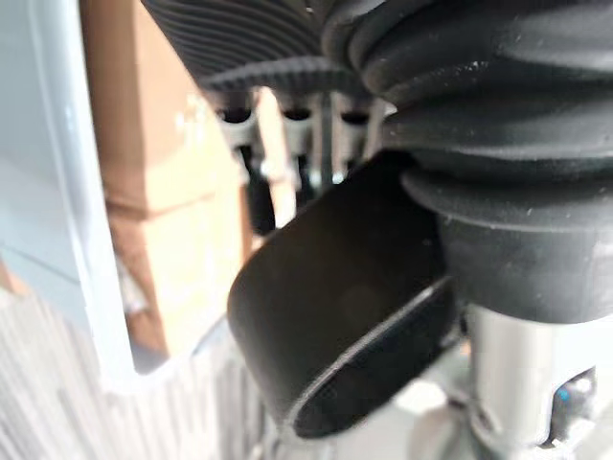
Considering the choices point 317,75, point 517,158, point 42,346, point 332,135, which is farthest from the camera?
point 42,346

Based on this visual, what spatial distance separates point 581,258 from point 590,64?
38 millimetres

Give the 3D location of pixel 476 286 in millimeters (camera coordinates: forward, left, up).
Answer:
(80, -44, -13)

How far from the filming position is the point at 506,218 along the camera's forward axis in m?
0.063

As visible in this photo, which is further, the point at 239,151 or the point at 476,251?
the point at 239,151

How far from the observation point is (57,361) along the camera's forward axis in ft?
2.666

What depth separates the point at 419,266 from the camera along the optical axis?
102mm

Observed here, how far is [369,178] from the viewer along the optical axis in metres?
0.105

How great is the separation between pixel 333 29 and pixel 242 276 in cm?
9.4

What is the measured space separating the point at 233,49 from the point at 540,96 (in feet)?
0.261

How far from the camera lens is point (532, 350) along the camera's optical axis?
0.080 m

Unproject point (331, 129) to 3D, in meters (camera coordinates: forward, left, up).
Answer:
(0.118, -0.007, 0.044)

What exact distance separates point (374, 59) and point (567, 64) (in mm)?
37

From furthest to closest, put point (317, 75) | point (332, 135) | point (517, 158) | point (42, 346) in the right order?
point (42, 346), point (332, 135), point (317, 75), point (517, 158)

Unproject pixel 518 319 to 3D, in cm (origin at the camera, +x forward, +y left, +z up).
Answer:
(7.7, -5.3, -2.1)

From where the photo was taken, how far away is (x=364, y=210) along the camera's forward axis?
10.9 cm

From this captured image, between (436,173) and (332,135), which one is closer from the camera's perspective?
(436,173)

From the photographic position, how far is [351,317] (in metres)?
0.102

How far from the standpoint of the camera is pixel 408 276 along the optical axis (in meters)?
0.102

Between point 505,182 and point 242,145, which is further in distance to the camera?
point 242,145

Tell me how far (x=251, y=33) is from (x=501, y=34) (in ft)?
0.206

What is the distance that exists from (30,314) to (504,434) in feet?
3.246

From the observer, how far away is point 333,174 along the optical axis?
12.9cm
